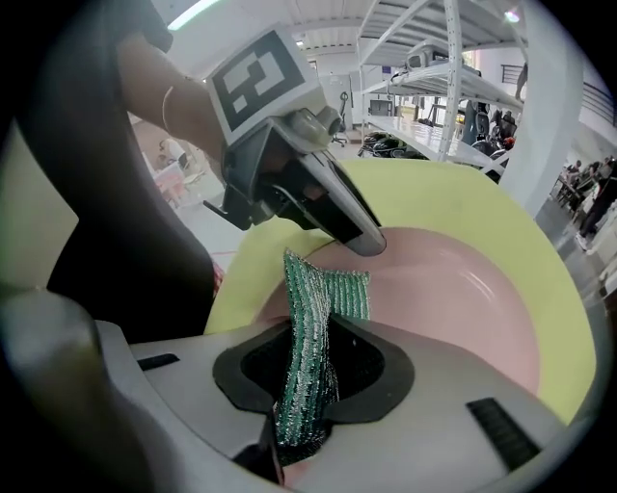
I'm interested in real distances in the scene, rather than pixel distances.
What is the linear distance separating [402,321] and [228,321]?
0.167 metres

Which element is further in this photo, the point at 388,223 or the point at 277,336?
the point at 388,223

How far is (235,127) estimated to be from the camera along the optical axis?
6.4 cm

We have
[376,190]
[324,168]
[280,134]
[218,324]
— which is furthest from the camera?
[376,190]

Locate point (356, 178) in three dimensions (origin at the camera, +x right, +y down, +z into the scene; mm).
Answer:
(86, -139, 284)

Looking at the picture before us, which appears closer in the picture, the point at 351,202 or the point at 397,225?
the point at 351,202

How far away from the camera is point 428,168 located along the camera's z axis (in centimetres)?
28.9

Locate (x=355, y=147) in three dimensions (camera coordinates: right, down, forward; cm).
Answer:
(79.1, -191.7, 250.9)

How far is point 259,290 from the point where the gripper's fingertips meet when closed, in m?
0.063

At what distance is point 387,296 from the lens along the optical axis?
0.126 metres

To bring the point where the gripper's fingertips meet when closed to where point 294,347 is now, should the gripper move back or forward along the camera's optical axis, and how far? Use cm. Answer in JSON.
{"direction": "back", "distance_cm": 2.2}

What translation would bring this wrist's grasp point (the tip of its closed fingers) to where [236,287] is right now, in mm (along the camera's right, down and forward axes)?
(-81, -5, 42)

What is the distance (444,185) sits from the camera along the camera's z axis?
0.784 feet

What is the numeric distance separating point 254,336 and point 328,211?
3.55 inches

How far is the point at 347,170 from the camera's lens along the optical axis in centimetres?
31.2

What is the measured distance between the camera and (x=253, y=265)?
0.165 m

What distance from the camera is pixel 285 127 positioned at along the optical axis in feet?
0.227

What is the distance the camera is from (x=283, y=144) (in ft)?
0.235

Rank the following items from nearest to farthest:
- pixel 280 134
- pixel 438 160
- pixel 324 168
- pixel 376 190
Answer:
pixel 280 134
pixel 324 168
pixel 376 190
pixel 438 160

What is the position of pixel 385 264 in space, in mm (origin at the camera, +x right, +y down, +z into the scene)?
(71, 20, 139)

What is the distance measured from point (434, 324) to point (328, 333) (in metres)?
0.103

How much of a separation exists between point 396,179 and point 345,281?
0.268m

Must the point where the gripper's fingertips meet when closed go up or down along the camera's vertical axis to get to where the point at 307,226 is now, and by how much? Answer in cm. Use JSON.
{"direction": "up", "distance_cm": 7.3}

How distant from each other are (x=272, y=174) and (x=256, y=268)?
0.112m

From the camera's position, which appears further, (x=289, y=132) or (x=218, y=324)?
(x=218, y=324)

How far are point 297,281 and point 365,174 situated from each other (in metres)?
0.288

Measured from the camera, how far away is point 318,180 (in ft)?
0.281
